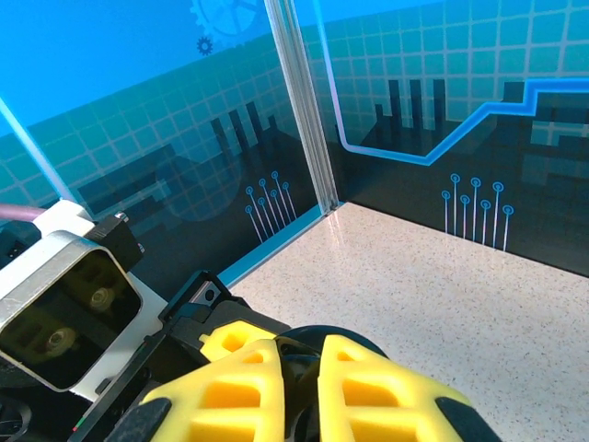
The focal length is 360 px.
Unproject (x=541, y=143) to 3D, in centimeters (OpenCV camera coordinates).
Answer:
(34.5, -11.4, 50.0)

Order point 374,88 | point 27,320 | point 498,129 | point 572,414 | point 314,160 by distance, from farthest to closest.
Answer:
point 314,160 → point 374,88 → point 498,129 → point 572,414 → point 27,320

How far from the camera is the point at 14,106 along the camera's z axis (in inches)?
20.01

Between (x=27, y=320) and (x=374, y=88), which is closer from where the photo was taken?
(x=27, y=320)

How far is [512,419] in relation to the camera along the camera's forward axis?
415 mm

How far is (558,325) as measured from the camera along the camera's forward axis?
494 mm

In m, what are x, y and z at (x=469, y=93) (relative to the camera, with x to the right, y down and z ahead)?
(0.263, -0.198, 0.541)

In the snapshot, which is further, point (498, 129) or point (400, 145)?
point (400, 145)

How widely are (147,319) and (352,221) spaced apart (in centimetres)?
68.8

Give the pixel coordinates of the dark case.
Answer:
[354,340]

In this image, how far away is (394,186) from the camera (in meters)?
0.760

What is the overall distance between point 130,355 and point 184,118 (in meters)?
0.579

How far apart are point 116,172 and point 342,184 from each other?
50.6cm

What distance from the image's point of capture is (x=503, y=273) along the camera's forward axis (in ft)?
1.944

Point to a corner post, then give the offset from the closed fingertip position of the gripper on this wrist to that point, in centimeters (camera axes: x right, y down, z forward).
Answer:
(304, 102), offset (1.7, -30.6, 70.7)

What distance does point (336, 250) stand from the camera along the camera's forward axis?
757mm

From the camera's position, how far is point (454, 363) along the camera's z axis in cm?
48.9

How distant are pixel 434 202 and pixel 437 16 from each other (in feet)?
1.055

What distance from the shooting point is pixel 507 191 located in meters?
0.574
